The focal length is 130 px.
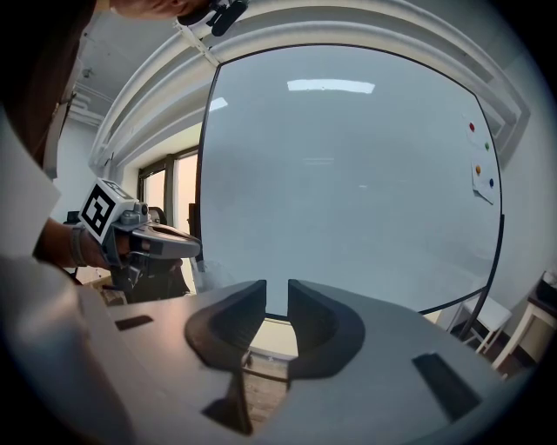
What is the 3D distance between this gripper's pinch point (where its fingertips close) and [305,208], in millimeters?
205

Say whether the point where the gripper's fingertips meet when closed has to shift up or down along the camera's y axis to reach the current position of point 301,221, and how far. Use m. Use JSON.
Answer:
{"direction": "up", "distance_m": 0.041}

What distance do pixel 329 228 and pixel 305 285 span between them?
0.671 feet

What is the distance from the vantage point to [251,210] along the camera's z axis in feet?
1.039

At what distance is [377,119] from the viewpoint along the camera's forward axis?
0.762 feet

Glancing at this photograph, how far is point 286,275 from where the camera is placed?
0.997ft

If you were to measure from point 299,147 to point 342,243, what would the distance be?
0.787ft

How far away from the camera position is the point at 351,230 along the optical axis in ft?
0.872

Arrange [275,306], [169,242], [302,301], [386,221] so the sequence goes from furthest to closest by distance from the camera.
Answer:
[275,306], [386,221], [169,242], [302,301]

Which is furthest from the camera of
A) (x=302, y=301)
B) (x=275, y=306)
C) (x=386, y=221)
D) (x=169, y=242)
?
(x=275, y=306)

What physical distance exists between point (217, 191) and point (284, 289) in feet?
1.033

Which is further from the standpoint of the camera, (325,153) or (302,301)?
(325,153)

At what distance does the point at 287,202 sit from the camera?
29.5cm

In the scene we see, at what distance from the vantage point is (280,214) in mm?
301

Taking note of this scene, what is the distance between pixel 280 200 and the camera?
0.981 ft

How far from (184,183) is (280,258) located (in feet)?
4.951

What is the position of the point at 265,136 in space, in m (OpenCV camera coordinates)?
(-0.030, -0.197, 0.298)

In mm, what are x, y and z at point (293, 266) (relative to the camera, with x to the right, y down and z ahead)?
(38, 121, 299)

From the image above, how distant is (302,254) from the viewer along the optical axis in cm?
29.3

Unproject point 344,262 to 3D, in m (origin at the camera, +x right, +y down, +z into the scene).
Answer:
(0.151, 0.108, 0.271)

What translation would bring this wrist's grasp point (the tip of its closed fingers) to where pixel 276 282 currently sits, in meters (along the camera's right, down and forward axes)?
(0.003, 0.118, 0.205)

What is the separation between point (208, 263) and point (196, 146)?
1.370m

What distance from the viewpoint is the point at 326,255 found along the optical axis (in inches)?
11.03

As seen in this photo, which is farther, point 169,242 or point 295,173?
point 295,173

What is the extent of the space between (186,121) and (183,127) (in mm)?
61

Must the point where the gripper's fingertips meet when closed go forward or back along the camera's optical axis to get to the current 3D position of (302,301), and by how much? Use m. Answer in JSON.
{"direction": "back", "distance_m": 0.019}
